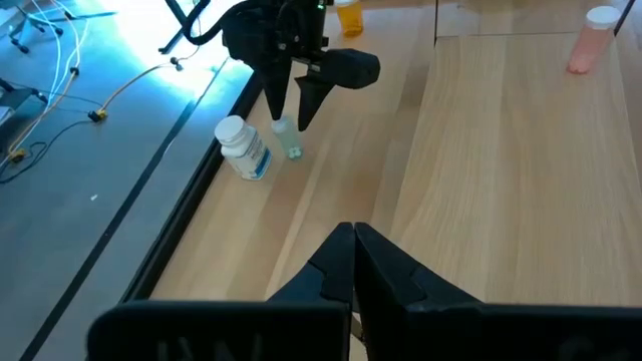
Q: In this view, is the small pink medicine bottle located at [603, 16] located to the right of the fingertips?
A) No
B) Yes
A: B
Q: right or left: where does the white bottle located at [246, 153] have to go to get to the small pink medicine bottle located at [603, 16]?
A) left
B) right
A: B
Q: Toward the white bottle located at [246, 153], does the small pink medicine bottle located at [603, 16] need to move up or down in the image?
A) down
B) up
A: A
